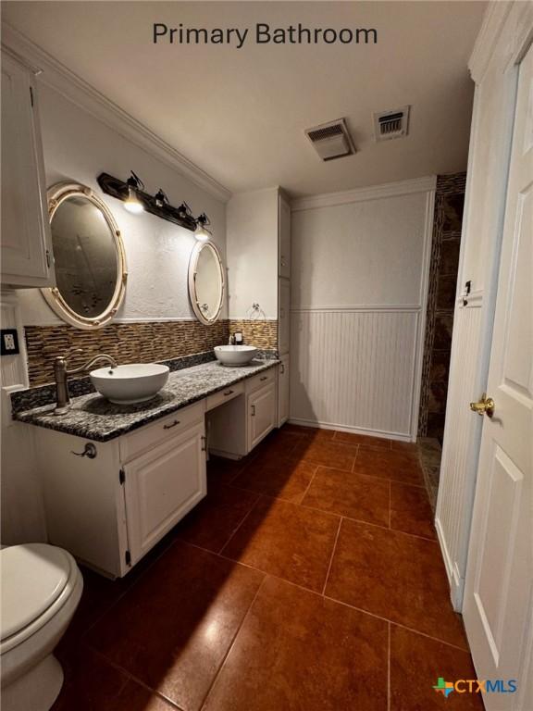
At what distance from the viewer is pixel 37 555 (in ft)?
3.28

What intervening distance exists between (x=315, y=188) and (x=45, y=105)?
6.68ft

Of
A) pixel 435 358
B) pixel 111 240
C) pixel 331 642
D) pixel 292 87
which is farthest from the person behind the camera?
pixel 435 358

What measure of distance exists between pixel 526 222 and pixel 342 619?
160 centimetres

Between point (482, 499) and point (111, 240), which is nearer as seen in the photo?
point (482, 499)

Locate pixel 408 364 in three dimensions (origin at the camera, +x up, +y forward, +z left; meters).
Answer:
(-0.08, 2.71, -1.36)

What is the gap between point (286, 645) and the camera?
1.08 metres

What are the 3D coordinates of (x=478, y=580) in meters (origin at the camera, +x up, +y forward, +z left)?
(-0.81, 1.02, -0.77)

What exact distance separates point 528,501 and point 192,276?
235 centimetres

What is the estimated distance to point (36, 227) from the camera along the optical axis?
1155mm

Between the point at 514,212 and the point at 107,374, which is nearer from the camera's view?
the point at 514,212

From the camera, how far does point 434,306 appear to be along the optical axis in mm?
2586

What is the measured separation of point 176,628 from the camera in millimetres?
1150

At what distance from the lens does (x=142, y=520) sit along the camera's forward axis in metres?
1.33

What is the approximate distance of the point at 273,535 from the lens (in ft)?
5.36

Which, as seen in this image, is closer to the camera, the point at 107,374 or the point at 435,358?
the point at 107,374

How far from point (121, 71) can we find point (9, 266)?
112 cm

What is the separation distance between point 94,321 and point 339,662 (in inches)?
75.4

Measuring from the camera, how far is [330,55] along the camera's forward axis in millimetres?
1289

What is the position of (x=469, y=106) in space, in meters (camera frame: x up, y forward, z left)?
(1.41, 1.59, -1.15)

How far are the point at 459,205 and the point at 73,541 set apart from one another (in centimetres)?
358

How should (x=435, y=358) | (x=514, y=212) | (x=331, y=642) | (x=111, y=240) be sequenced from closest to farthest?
(x=514, y=212), (x=331, y=642), (x=111, y=240), (x=435, y=358)

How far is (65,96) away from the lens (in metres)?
1.44
